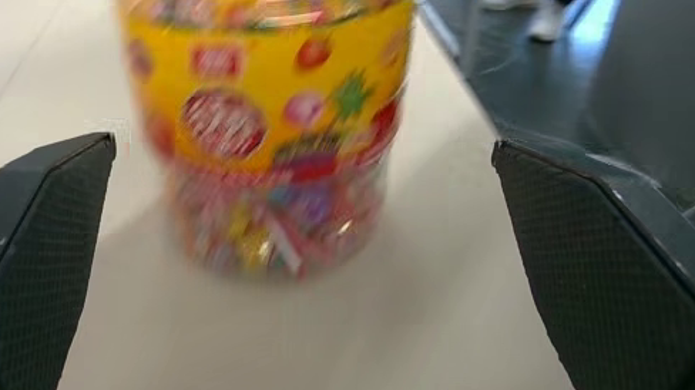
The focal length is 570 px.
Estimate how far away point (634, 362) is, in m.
0.065
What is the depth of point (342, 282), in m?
0.264
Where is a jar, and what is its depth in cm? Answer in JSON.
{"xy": [267, 63], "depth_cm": 18.8}
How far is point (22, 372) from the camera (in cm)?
6.4
